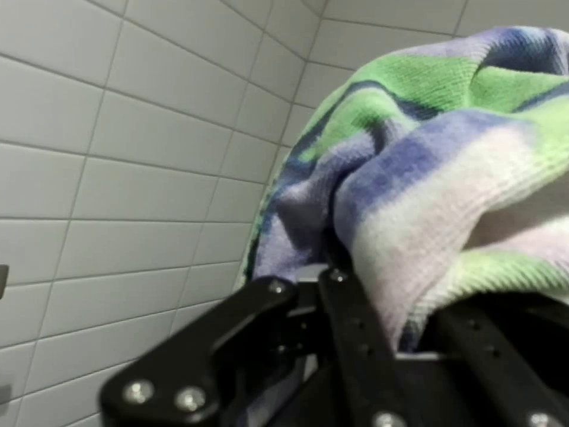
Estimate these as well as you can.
Query: Along the camera's depth axis, how much farther is pixel column 101, row 62 than pixel column 230, row 401? Answer in centimetres. Format: JSON
Result: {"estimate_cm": 34.4}
Query: distance from camera to pixel column 211, row 29? Answer in centimetres. Format: JSON
Result: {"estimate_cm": 55.0}
Query: Please tell me the depth of pixel column 60, row 369 as seen from the camera. Answer in centimetres. Format: JSON
Result: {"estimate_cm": 53.6}
Query: Using depth, how far is pixel column 211, row 29 from pixel column 60, row 369? Answer in centimetres. Format: JSON
Result: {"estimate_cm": 46.4}
Query: Judging from the image, how far is pixel column 563, row 225 from pixel column 230, row 401? Answer in centimetres. Format: JSON
Result: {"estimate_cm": 8.8}
